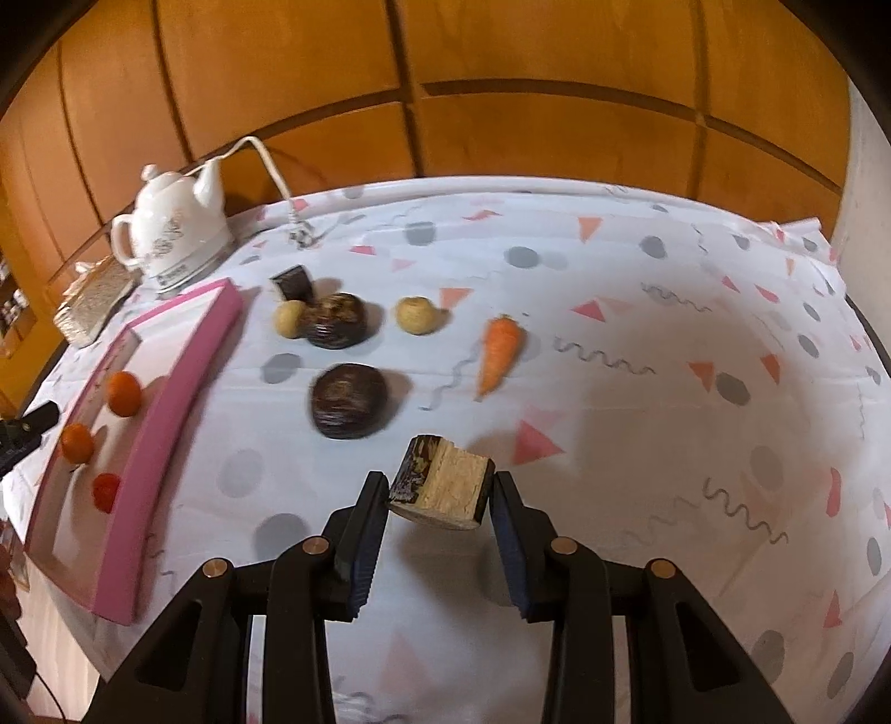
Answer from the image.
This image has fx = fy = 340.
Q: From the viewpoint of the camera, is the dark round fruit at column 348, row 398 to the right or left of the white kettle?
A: Right.
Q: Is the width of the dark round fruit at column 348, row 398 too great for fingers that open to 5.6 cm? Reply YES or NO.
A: NO.
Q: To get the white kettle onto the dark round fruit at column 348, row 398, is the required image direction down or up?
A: Down.
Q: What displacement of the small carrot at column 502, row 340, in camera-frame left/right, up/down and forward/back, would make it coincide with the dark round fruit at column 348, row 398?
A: 8.3 cm left / 3.3 cm down / 3.1 cm back.
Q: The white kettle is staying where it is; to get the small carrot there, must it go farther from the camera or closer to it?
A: Farther.
